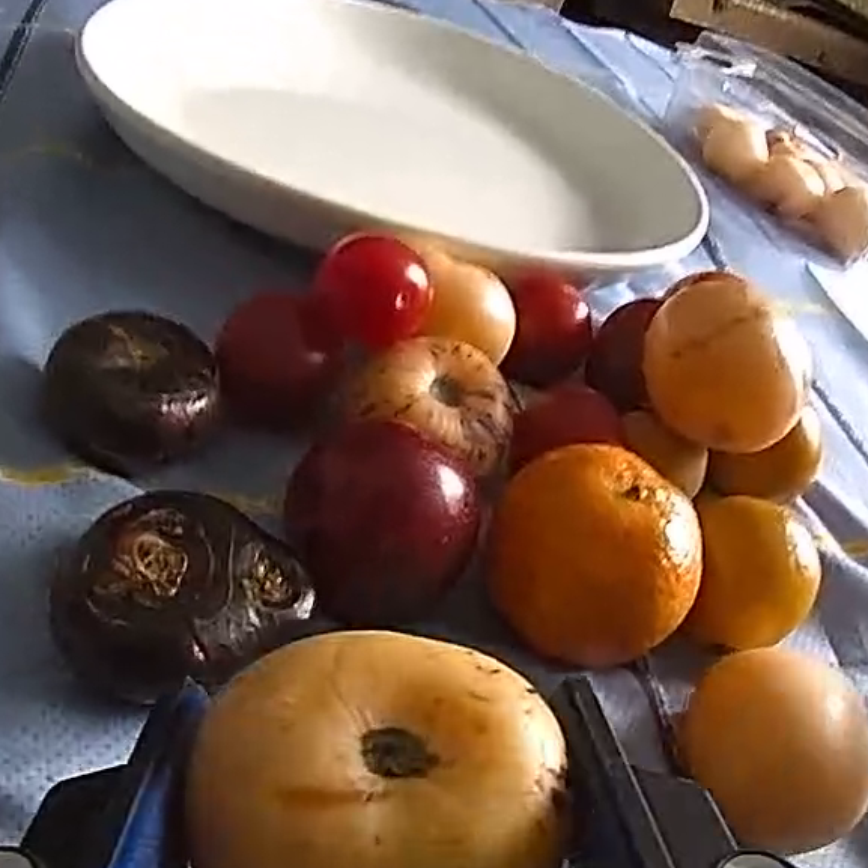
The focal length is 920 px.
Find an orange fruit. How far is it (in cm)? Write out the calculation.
Position in the image: (597, 551)
Opposite edges: (594, 444), (594, 667)
Apparent size = 667 − 444 = 223 px
True size ≈ 4.6 cm
Depth = focal length × true size ÷ apparent size = 920 × 4.6 ÷ 223 = 19.0 cm
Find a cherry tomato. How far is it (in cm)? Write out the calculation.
Position in the image: (372, 292)
Opposite edges: (315, 274), (429, 305)
Apparent size = √((429 − 315)² + (305 − 274)²) = 118 px
True size ≈ 2.7 cm
Depth = focal length × true size ÷ apparent size = 920 × 2.7 ÷ 118 = 21.1 cm
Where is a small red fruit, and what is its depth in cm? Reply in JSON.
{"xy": [555, 319], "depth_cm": 26.2}
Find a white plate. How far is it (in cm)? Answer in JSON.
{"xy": [321, 116], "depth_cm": 37.2}
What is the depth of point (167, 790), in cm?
9.4
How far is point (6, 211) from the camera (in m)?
0.262
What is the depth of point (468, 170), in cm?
36.9
